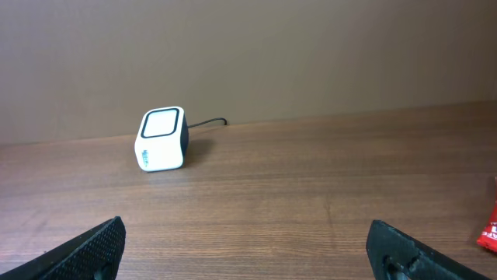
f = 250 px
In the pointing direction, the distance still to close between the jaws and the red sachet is 13.2 cm.
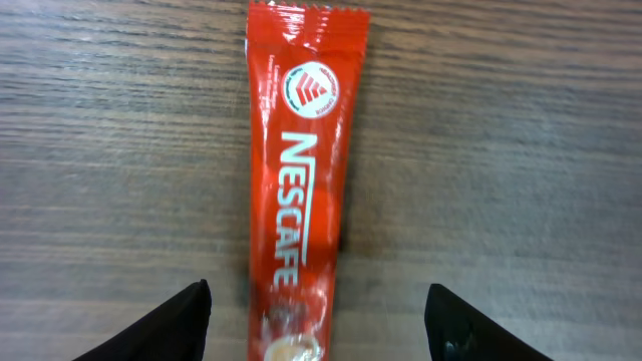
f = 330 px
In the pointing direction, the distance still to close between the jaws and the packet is 2.2 cm.
